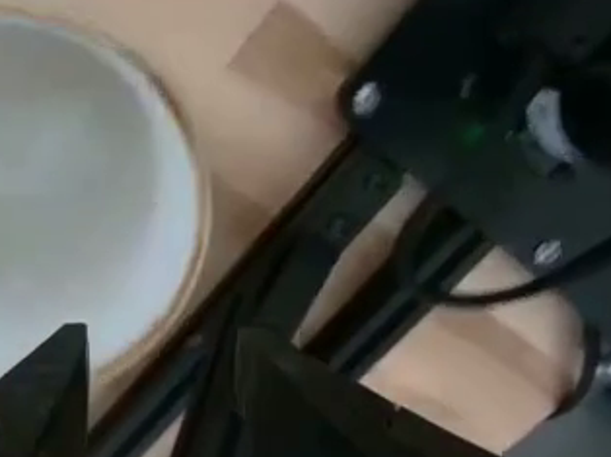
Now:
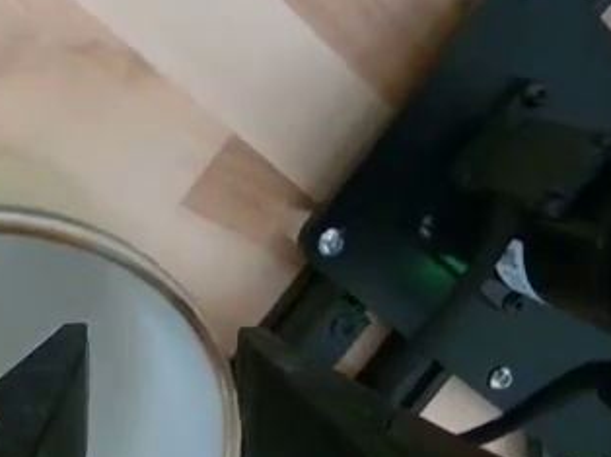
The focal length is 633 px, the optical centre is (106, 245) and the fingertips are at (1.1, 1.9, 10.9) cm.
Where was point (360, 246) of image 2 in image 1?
[399, 107]
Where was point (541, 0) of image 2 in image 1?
out of view
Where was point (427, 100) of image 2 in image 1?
out of view
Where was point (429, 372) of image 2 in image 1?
[469, 241]
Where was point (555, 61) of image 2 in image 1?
out of view
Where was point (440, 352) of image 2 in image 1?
[483, 222]
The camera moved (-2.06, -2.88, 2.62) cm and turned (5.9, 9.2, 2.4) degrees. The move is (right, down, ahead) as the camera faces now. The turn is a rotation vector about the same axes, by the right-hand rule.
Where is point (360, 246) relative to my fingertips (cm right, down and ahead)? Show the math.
In image 1: (399, 107)
Lens distortion: small
With the camera's turn undone = (399, 107) rotated by (-5.9, -9.2, -2.4) degrees = (275, 171)
Shift in x = 275 - 360 = -85 px
Pixels from centre = 275 - 106 = 169 px
Depth = (focal length * move right - pixels from centre * move ahead) / shift = (633 * (-2.06) - 169 * 2.62) / (-85) = (-1303.98 - 442.78) / (-85) = -1746.76 / (-85) = 20.6 cm
Right of the camera = (x - centre x) * depth / focal length = (360 - 106) * 20.6 / 633 = 8.3 cm
Down from the camera = (y - centre y) * depth / focal length = (246 - 245) * 20.6 / 633 = 0.0 cm
From the fingertips = (right, down, depth) - fingertips = (8.3, 0.0, 20.6) - (1.1, 1.9, 10.9) = (7.2, -1.9, 9.7) cm
Would closing now pinch that exact spot? no
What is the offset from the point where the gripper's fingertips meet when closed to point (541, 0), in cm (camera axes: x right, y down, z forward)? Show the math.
In image 1: out of view, so can't triangulate
Estimated depth ~ 19.4 cm
Right of the camera ~ 13.5 cm
Down from the camera ~ -7.6 cm
From the fingertips = (right, down, depth) - fingertips = (13.5, -7.6, 19.4) - (1.1, 1.9, 10.9) = (12.4, -9.5, 8.5) cm
Would closing now pinch that exact spot? no
